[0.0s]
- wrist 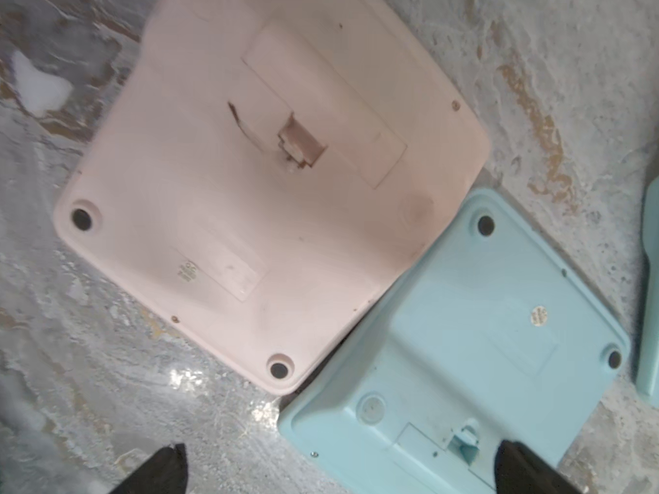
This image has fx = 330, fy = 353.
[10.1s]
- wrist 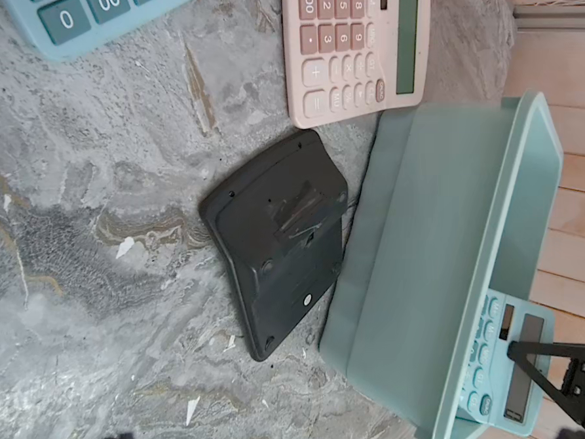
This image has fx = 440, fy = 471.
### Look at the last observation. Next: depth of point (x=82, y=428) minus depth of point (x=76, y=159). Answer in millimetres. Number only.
38

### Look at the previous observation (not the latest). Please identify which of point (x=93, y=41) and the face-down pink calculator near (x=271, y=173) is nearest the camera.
face-down pink calculator near (x=271, y=173)

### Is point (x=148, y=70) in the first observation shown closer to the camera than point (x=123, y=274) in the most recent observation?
yes

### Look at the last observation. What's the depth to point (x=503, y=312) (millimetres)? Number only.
412

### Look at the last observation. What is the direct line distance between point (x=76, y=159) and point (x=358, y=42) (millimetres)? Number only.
213

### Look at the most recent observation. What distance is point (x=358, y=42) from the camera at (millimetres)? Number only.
333

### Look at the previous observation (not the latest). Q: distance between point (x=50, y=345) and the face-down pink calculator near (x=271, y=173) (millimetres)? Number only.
125

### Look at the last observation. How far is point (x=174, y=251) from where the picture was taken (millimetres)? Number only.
284

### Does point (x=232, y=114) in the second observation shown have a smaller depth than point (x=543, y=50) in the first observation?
no

